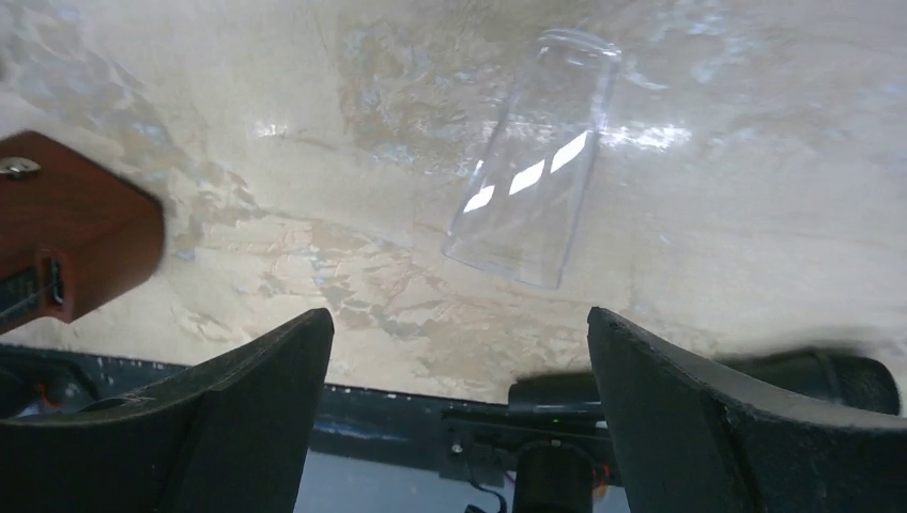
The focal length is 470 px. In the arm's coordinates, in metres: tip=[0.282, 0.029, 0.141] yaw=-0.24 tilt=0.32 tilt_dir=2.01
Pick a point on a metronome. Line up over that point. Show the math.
Metronome: pixel (65, 230)
Spot straight below the gripper: (508, 177)
Offset right in the image ≈ -0.269 m
Offset up in the image ≈ -0.037 m
Image right, in the arm's axes = (cos(yaw), sin(yaw)) = (cos(-0.24), sin(-0.24)) = (0.971, -0.238)
Image up, in the arm's axes = (-sin(yaw), cos(yaw)) = (0.238, 0.971)
Move = offset right × image right + offset up × image up = -0.269 × (0.971, -0.238) + (-0.037) × (0.238, 0.971) = (-0.270, 0.028) m
New position = tip + move = (0.282, 0.029) + (-0.270, 0.028) = (0.012, 0.057) m
Length of the move = √((-0.270)² + 0.028²) = 0.271 m
Lined up to begin with (within 0.02 m)? 0.271 ≥ 0.02, so no
